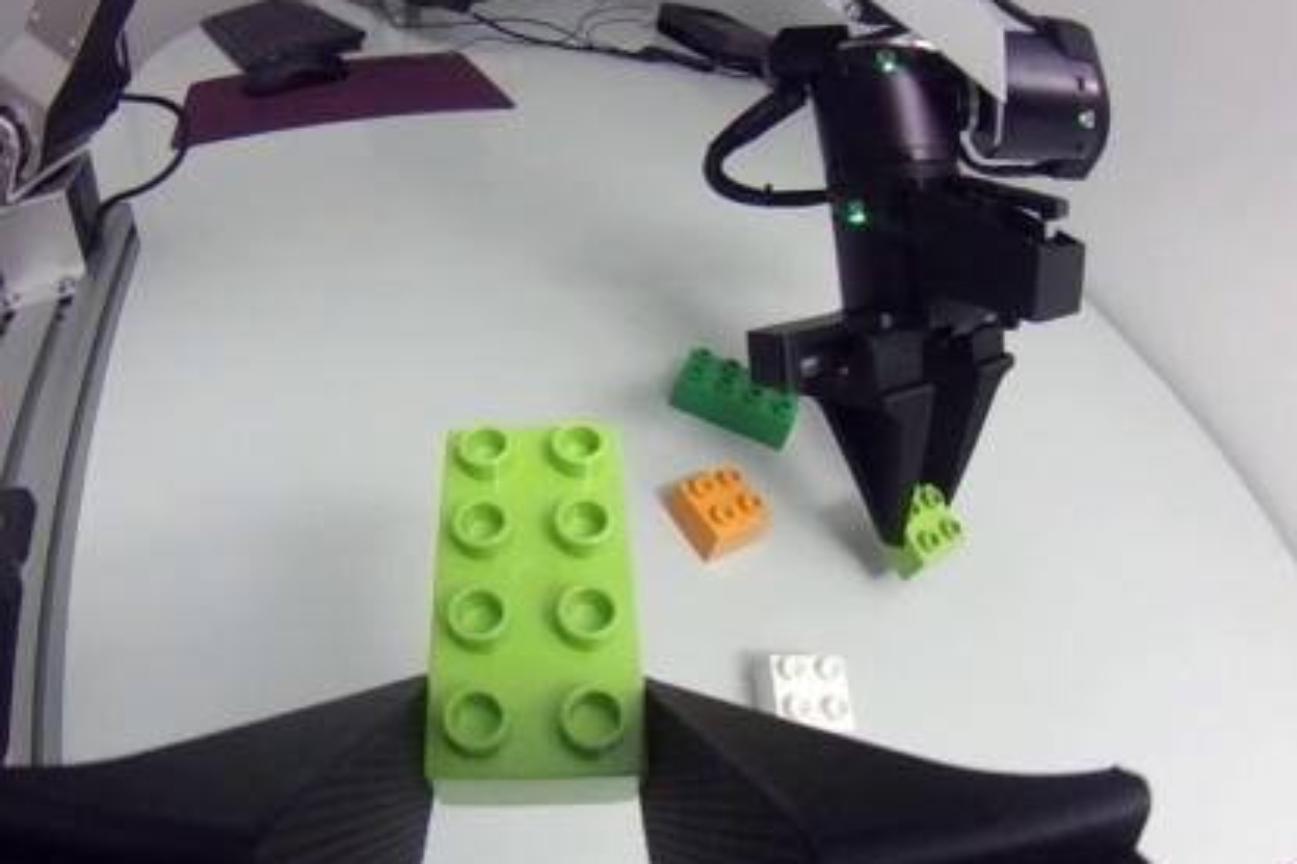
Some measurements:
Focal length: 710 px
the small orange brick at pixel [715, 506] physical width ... 3.5 cm
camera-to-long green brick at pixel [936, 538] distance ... 27.5 cm
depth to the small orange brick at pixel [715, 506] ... 29.2 cm
